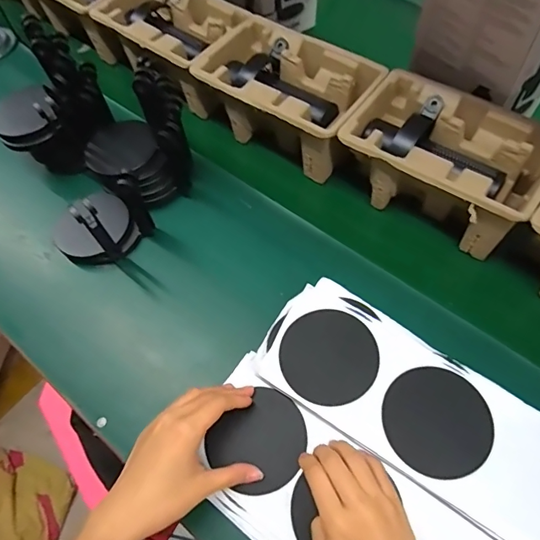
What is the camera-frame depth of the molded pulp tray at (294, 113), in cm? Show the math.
Edge pixels: (189, 68), (344, 149)
Real span across the view ≈ 24.3 cm
Span in the image = √((344 - 189)² + (149 - 68)²) = 175 px
Focal length ≈ 440 px
Distance = focal length × real span / span in the image = 440 × 24.3 / 175 = 61.1 cm
